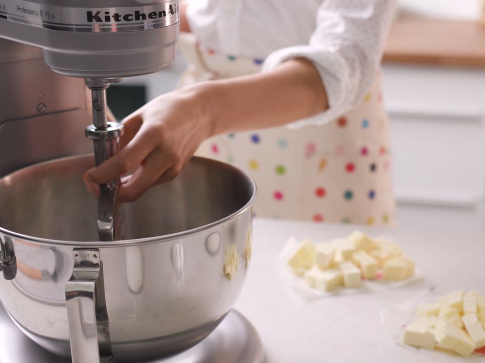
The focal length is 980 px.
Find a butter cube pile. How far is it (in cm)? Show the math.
Position in the image: (349, 262)
Endpoints: (288, 263), (411, 261)
Size in pixels = √((411 − 288)² + (263 − 261)²) = 123 px
True size ≈ 13.0 cm
Depth = focal length × true size ÷ size in pixels = 980 × 13.0 ÷ 123 = 103.6 cm
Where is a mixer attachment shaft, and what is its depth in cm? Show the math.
Position in the image: (102, 154)
Endpoints: (99, 79), (108, 240)
Size in pixels = √((108 − 99)² + (240 − 79)²) = 161 px
True size ≈ 14.3 cm
Depth = focal length × true size ÷ size in pixels = 980 × 14.3 ÷ 161 = 87.0 cm
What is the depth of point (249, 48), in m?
1.372
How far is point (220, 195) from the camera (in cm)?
95.2
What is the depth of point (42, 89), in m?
0.953
